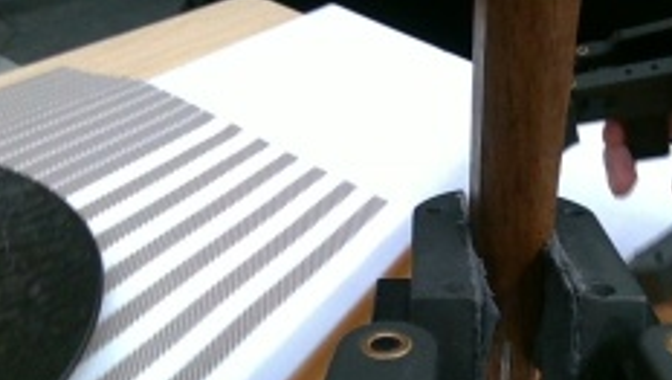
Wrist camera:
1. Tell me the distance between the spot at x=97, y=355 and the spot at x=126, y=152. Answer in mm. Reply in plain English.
The vector from the spot at x=97, y=355 to the spot at x=126, y=152 has a length of 152 millimetres.
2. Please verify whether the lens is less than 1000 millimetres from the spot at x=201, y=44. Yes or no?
yes
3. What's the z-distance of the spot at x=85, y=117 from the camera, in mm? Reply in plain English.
The camera depth at the spot at x=85, y=117 is 431 millimetres.
